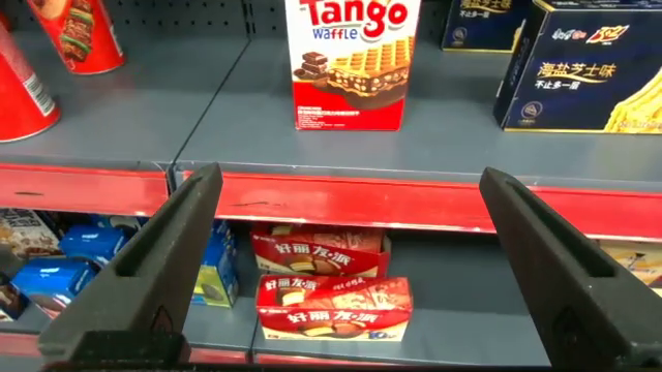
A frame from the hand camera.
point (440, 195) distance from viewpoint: 0.27 m
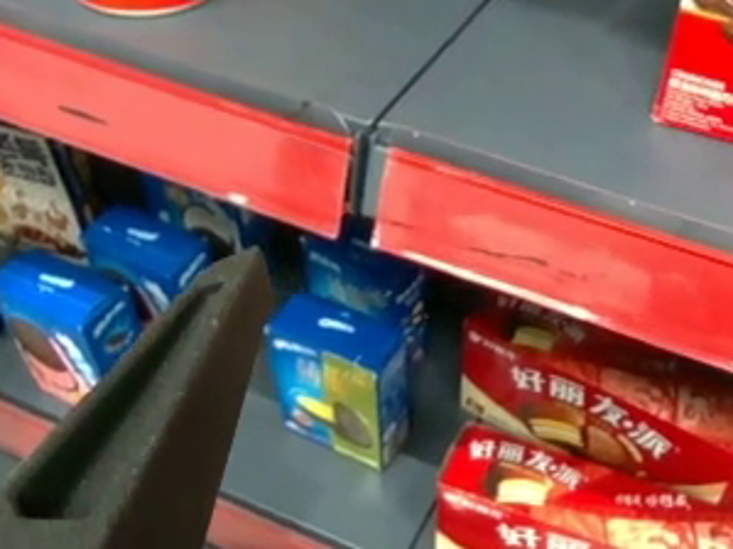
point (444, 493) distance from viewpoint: 0.55 m
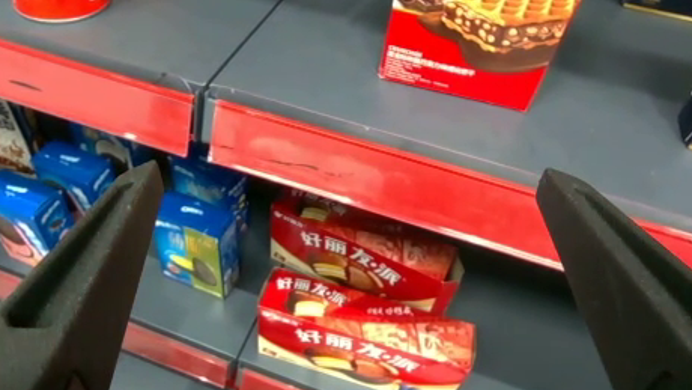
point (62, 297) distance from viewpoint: 0.08 m
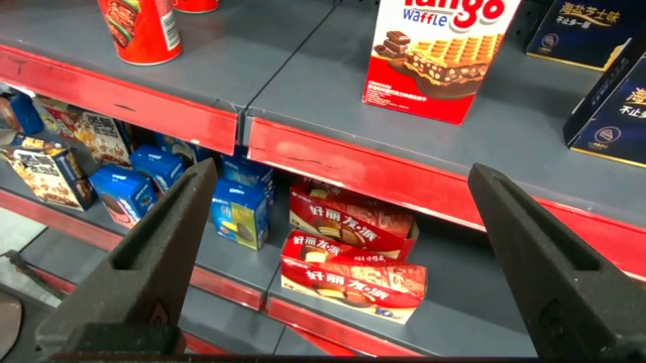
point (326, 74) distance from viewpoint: 0.37 m
